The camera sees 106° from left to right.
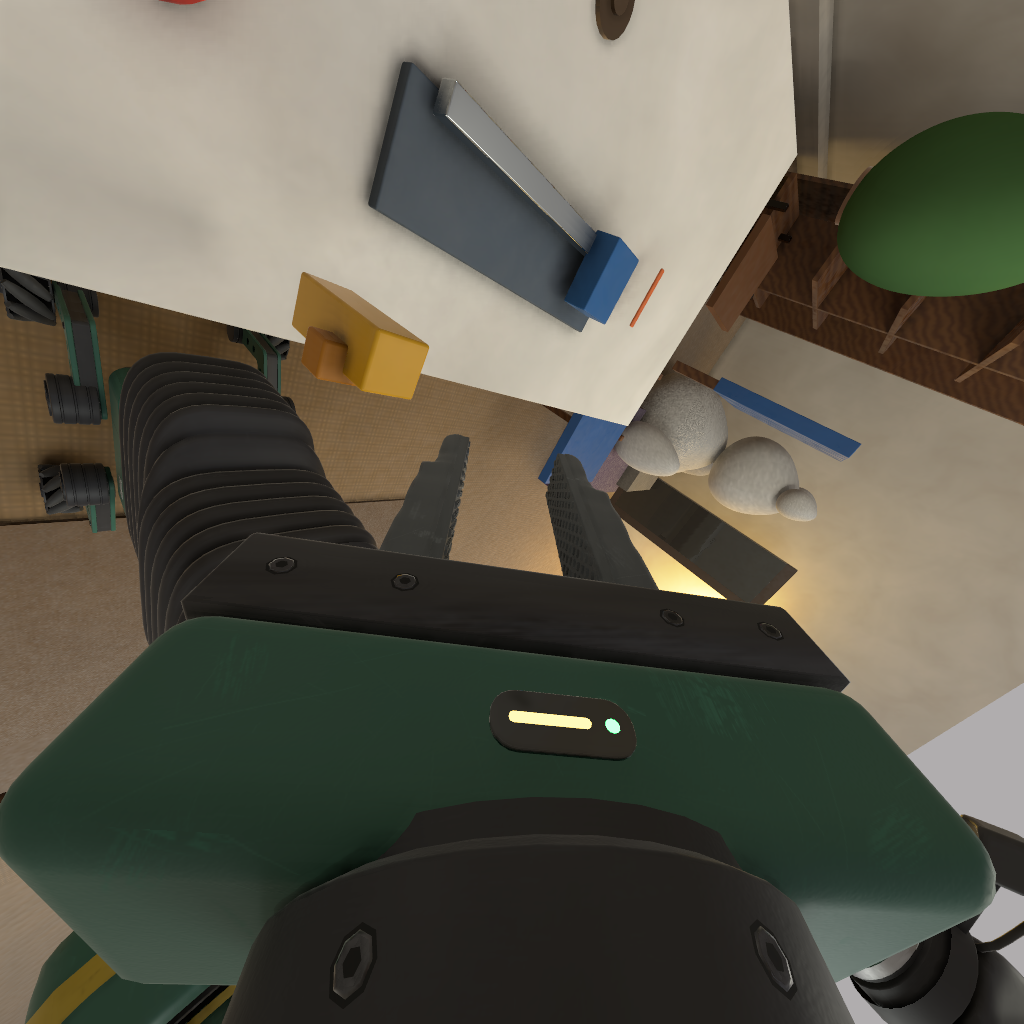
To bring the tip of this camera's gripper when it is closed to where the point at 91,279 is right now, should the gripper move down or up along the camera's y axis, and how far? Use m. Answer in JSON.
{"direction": "up", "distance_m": 0.122}

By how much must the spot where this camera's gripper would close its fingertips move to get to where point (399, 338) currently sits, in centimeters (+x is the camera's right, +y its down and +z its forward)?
(-5.8, -7.1, 1.9)

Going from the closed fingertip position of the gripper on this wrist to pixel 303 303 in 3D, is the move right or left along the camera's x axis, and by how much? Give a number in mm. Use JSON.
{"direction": "left", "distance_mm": 127}

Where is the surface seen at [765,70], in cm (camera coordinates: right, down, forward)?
(33.8, -58.9, 51.4)

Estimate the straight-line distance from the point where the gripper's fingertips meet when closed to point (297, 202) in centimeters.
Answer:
27.2

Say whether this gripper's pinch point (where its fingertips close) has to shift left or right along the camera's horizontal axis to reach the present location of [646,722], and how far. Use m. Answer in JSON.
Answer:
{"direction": "right", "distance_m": 0.019}

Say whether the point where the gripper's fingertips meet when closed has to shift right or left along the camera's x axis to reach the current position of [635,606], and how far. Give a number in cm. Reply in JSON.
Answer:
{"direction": "right", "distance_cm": 2.5}

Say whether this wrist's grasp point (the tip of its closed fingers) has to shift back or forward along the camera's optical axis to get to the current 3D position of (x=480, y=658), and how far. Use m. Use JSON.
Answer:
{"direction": "back", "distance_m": 0.128}

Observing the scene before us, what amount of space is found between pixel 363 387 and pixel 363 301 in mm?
77

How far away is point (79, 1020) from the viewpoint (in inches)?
9.37

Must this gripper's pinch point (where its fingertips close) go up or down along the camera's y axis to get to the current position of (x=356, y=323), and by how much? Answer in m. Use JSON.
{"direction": "up", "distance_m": 0.079}

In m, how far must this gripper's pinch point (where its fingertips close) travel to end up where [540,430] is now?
2.19

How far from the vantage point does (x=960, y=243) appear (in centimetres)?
81.6

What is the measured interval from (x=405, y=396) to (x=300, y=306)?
0.300ft

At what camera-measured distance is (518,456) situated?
2333mm

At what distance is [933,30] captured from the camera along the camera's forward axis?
4.989ft

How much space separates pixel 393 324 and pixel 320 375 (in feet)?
0.17

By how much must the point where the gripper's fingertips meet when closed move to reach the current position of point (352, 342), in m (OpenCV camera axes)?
(-0.085, -0.070, 0.023)

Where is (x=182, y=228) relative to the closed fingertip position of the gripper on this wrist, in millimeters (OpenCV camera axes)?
(-212, -162, 65)

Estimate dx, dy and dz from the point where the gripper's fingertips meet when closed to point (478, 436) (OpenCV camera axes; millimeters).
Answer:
(-169, -364, 1782)
